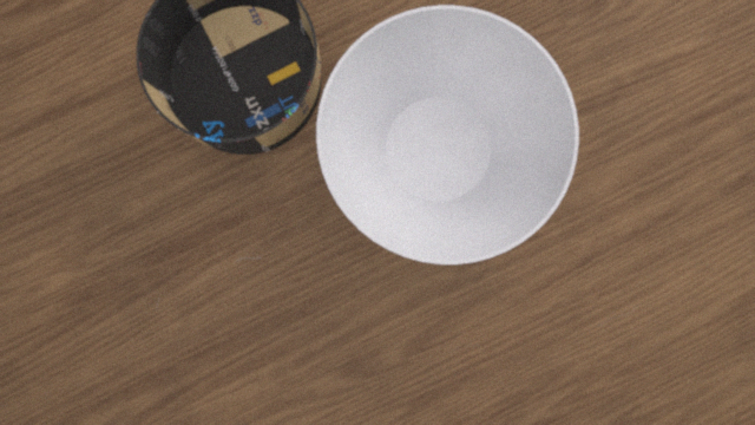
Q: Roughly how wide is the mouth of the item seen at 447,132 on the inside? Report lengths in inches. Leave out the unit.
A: 5
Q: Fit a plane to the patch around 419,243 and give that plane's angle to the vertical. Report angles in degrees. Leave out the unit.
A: 34
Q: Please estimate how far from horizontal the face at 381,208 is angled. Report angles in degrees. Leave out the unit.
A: 51
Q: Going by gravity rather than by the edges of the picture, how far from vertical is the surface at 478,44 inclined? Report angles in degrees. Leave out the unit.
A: 36
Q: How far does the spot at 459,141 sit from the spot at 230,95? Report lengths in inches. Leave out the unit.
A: 5
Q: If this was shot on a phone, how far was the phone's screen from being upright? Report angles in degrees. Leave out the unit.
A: 85
